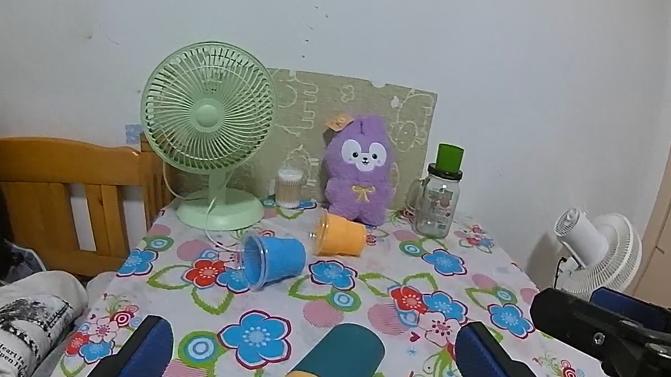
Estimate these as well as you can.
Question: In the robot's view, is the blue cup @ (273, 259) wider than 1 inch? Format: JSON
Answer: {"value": true}

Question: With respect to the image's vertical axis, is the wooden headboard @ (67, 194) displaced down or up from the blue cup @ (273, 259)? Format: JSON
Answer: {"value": "up"}

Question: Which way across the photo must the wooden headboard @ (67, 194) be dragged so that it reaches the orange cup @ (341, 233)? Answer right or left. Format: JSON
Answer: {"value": "right"}

